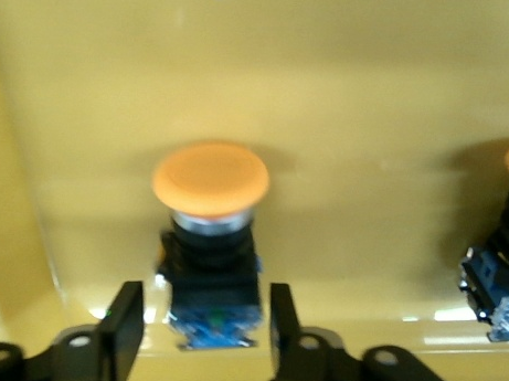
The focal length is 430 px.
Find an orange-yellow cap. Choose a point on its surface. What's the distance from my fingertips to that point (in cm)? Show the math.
Where the fingertips would meet: at (209, 307), depth ≈ 16.4 cm
Orange-yellow cap: at (207, 180), depth ≈ 14.8 cm
Ahead = object depth − fingertip depth = 14.8 − 16.4 = -1.6 cm
Right of the fingertips ≈ 0.0 cm
Down from the fingertips ≈ -5.0 cm
Total distance = √(ahead² + right² + down²) = √((-1.6)² + 0.0² + (-5.0)²) = 5.2 cm
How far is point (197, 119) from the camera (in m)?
0.16
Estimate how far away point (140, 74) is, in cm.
14.9
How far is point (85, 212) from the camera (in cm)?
17.4
